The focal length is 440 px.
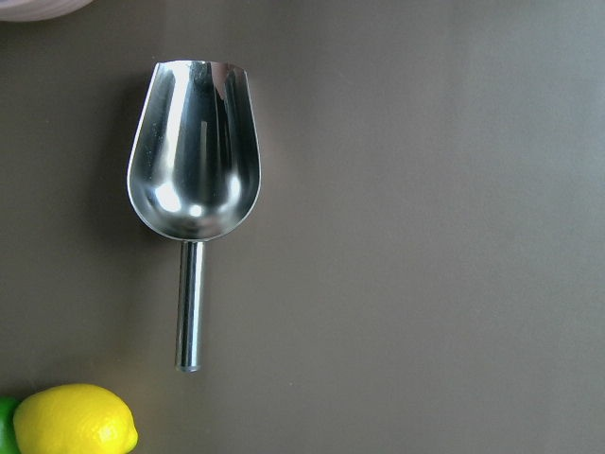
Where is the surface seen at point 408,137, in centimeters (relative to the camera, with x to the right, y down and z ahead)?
(9.1, -7.6, 37.7)

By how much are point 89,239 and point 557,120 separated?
1.365 ft

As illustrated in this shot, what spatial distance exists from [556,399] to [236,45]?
0.43 meters

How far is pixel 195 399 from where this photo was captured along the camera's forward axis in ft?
1.24

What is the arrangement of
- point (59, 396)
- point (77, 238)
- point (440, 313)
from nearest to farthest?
point (59, 396), point (77, 238), point (440, 313)

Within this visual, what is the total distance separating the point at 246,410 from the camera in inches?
15.08

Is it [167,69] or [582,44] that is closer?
[167,69]

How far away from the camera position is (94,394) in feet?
1.12

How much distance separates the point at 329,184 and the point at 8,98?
27.0cm

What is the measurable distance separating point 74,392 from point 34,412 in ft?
0.09

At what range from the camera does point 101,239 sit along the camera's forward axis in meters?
0.36

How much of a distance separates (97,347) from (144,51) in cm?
24.9

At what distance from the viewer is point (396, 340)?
389 millimetres

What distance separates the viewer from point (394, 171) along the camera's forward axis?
37.8 cm

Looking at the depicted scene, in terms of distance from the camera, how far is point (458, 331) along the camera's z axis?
0.39 metres

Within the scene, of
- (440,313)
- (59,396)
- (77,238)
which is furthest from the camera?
(440,313)

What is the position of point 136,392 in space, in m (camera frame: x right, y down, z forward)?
(-0.143, 0.144, 0.375)

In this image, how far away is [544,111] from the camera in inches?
15.12

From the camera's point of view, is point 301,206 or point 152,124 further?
point 301,206

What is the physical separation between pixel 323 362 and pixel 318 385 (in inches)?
0.83

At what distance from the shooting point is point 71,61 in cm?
35.2

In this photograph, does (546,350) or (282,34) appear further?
(546,350)

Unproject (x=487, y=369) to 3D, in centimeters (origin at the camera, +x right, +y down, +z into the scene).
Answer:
(16.7, 13.1, 39.7)
